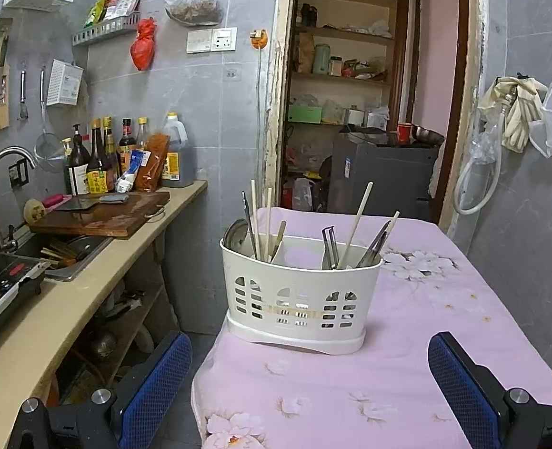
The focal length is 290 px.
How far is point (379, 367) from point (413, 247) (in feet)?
1.28

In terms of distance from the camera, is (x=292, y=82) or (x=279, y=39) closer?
(x=279, y=39)

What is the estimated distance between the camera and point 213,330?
1294 millimetres

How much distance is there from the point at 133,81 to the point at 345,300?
3.427 feet

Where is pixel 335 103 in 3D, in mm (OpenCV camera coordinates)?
(434, -949, 2115)

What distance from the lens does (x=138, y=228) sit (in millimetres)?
648

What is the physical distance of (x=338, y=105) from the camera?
2.10 m

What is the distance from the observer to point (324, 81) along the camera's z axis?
2.06m

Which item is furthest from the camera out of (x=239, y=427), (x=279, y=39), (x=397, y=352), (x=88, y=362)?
(x=279, y=39)

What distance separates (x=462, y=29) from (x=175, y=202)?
1.23 metres

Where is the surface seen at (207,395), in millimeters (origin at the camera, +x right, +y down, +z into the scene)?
(-79, 183, 275)

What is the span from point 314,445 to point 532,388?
0.31m

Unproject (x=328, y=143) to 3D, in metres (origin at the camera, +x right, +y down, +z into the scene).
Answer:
(0.383, -0.612, 2.117)

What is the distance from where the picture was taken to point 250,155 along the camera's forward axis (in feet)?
3.26

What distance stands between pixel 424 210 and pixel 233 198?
988 mm

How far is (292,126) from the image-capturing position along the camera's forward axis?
2092 mm

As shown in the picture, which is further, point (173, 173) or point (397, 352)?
point (173, 173)

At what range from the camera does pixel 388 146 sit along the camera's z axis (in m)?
1.30

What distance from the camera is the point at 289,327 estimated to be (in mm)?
337

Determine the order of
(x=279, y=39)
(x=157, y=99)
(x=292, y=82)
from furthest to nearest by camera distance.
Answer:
(x=292, y=82)
(x=157, y=99)
(x=279, y=39)

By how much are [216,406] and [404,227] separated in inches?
24.61

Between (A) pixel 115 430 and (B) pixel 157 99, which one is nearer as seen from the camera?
(A) pixel 115 430

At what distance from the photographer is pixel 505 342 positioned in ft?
1.05
